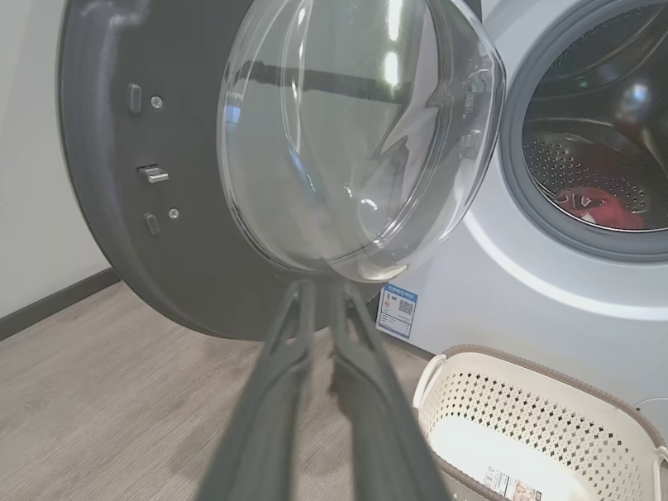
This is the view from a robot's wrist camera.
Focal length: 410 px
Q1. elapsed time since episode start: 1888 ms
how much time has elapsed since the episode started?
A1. 1888 ms

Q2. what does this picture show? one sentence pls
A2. A gripper in front of an open front-loading washing machine, with a cream laundry-style basket on the floor below.

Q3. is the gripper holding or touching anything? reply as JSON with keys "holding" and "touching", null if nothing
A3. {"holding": null, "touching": null}

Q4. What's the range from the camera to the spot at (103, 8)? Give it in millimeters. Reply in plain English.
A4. The z-distance from the camera to the spot at (103, 8) is 213 mm.

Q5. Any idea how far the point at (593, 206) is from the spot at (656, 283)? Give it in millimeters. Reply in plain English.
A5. The direct distance between the point at (593, 206) and the spot at (656, 283) works out to 181 mm.

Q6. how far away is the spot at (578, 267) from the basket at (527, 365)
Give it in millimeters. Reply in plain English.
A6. The spot at (578, 267) lies at a distance from the basket at (527, 365) of about 161 mm.

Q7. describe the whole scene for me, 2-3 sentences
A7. A white front-loading washing machine stands with its round door swung open, and something red is inside the drum. A cream perforated basket sits on the wood-look floor in front of it. Two blurry gripper fingers reach in from the bottom of the view.

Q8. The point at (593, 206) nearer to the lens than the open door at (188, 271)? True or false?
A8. false

